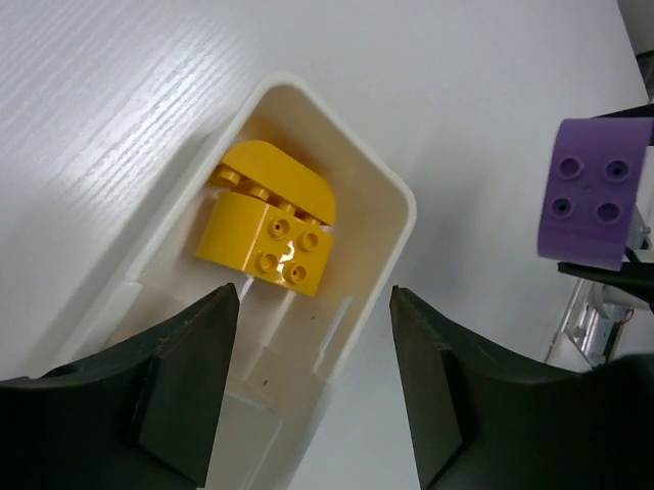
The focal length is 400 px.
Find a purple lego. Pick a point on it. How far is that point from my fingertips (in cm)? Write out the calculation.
Where the fingertips would meet: at (312, 295), depth ≈ 14.9 cm
Purple lego: at (598, 157), depth ≈ 15.5 cm
Forward = object depth - fingertip depth = 15.5 - 14.9 = 0.6 cm
Right of the fingertips ≈ 11.1 cm
Down from the fingertips ≈ -5.3 cm
Distance = √(forward² + right² + down²) = √(0.6² + 11.1² + (-5.3)²) = 12.3 cm
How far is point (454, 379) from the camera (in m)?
0.07
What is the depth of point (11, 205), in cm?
15.4
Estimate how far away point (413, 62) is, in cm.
26.9
